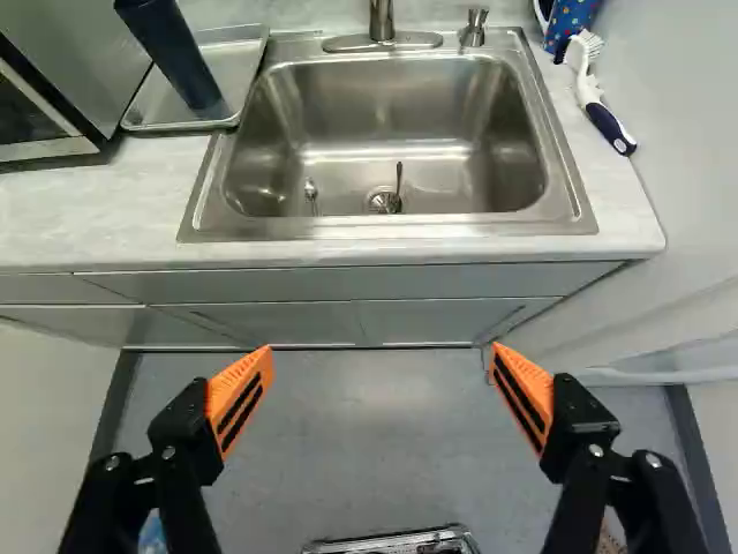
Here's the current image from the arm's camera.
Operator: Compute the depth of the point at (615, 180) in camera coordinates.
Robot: 438 millimeters
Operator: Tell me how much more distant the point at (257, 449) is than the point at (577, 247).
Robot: 682 millimeters
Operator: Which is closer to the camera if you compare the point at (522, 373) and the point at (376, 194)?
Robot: The point at (522, 373)
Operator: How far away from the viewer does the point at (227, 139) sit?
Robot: 512 millimeters
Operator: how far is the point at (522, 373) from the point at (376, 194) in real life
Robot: 632 millimeters
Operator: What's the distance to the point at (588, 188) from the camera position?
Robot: 435 millimeters
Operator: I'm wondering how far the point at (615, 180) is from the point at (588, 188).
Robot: 49 millimeters
